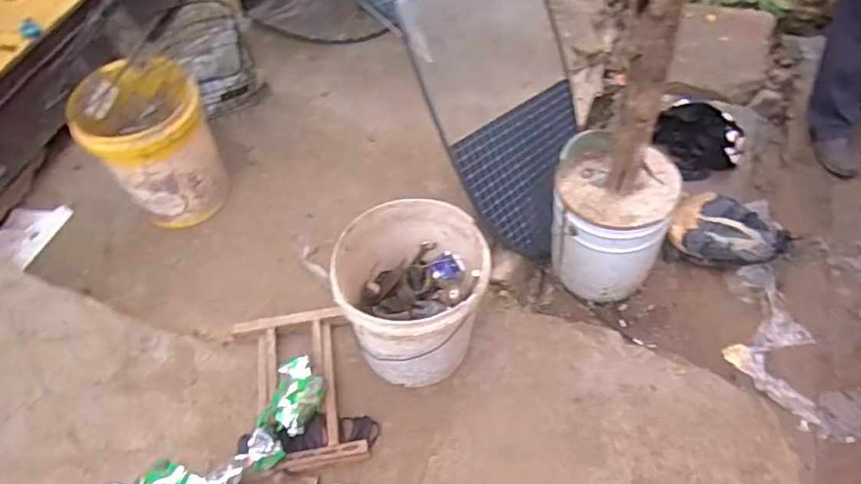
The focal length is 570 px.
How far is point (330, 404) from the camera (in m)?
1.31
